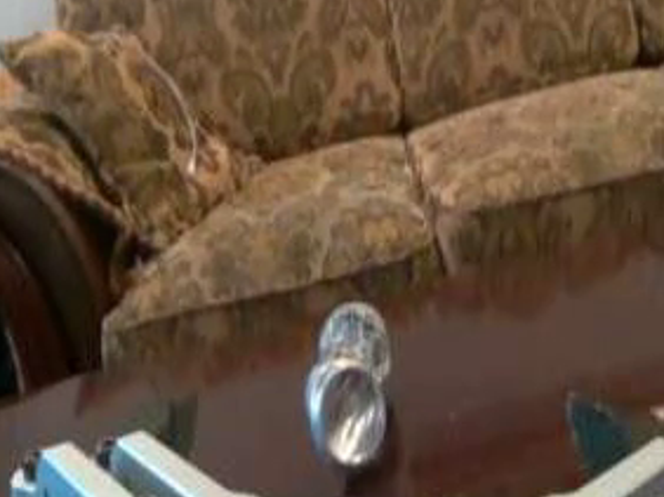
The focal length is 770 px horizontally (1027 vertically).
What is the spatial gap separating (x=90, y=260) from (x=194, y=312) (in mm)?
191

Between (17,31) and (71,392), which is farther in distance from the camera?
(17,31)

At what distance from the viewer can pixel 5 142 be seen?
1.182 meters

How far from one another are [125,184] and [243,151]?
400 millimetres

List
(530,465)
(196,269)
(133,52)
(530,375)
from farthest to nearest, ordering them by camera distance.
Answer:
(133,52) > (196,269) > (530,375) > (530,465)

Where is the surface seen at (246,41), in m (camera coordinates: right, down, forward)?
(-0.188, -0.343, 1.656)

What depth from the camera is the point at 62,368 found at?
118.8cm

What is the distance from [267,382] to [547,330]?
23.1cm

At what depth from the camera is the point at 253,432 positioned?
58.8 centimetres

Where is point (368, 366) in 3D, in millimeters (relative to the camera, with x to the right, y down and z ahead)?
(25, 58, 518)

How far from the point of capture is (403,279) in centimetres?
111.5

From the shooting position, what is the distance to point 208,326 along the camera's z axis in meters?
1.128

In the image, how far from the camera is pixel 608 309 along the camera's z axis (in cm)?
60.7

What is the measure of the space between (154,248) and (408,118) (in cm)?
63.4

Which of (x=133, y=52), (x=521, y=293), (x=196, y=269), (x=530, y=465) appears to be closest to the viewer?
(x=530, y=465)

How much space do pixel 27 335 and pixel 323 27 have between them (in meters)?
0.799

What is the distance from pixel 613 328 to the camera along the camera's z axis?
58.2 cm

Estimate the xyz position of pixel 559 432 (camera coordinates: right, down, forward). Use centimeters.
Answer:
(14.3, 8.6, 48.7)

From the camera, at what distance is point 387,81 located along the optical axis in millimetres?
1648

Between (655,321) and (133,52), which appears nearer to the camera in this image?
(655,321)

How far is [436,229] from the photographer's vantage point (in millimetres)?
1141

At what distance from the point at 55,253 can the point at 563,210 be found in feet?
2.505

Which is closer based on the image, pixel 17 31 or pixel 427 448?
pixel 427 448
